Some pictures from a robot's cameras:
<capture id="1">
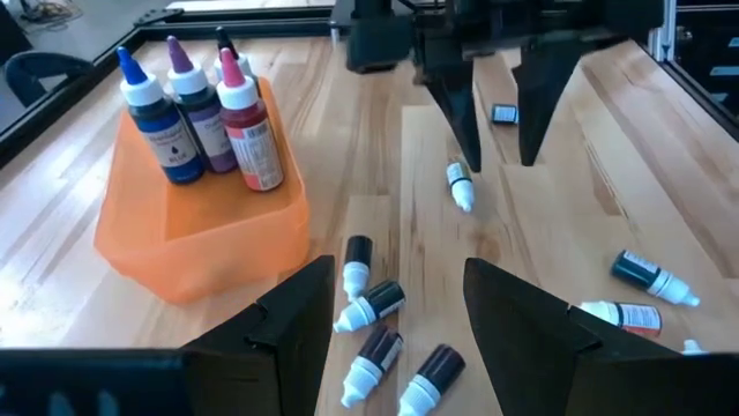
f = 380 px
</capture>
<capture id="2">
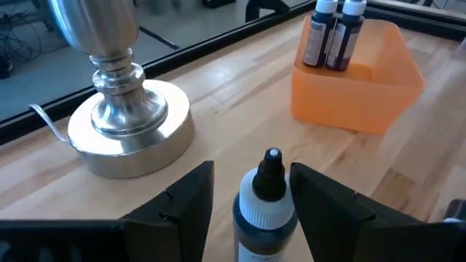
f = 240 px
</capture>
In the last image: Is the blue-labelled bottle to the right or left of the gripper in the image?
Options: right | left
right

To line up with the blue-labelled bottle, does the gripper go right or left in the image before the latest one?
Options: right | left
left

